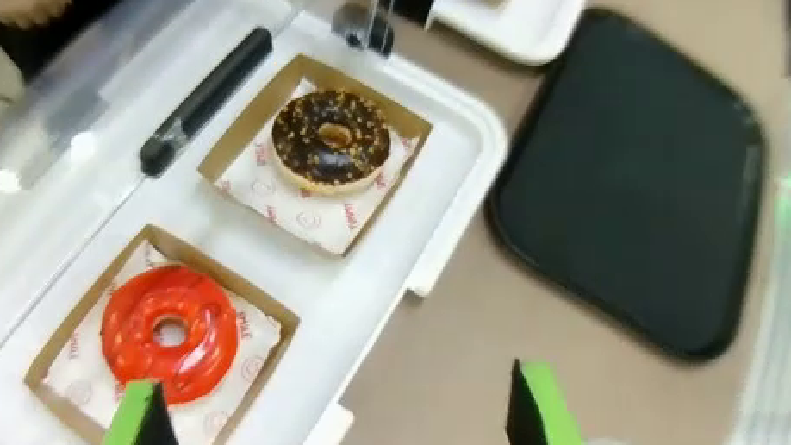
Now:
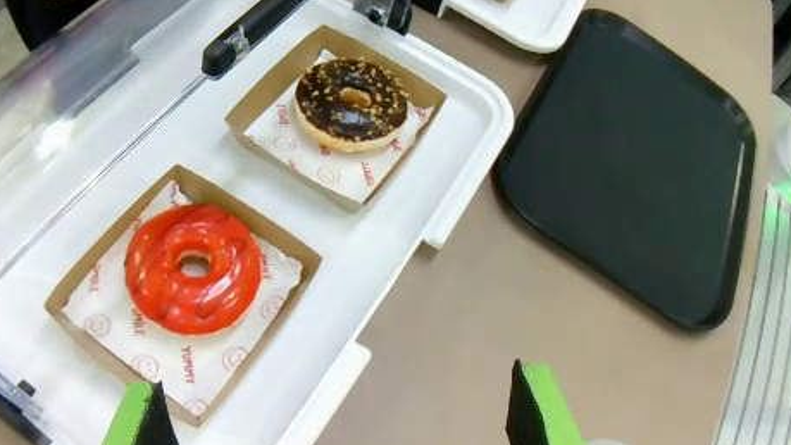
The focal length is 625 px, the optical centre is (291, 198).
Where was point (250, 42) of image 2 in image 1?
[189, 134]
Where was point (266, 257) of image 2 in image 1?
[245, 315]
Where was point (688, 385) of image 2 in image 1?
[690, 419]
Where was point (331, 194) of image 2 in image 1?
[311, 243]
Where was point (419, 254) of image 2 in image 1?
[405, 303]
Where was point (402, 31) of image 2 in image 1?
[384, 54]
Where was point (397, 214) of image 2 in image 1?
[381, 259]
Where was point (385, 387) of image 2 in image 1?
[370, 443]
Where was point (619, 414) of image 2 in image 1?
out of view
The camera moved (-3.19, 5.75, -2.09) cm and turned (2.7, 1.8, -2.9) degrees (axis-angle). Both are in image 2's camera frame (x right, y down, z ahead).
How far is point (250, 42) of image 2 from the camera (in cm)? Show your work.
Match in image 1: (189, 134)
Lens distortion: small
Without the rotation = (189, 134) rotated by (-2.7, -1.8, 2.9) degrees = (172, 158)
Parallax in y = 158 - 42 = 116 px
Pixels from centre = 158 - 198 = -40 px
Depth = (focal length * move down - pixels from centre * move ahead) / parallax = (625 * 5.75 - (-40) * (-2.09)) / 116 = (3593.75 - 83.6) / 116 = 3510.15 / 116 = 30.3 cm
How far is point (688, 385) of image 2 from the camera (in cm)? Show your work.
Match in image 1: (690, 419)
Lens distortion: too large to triangulate
Depth: about 43.5 cm
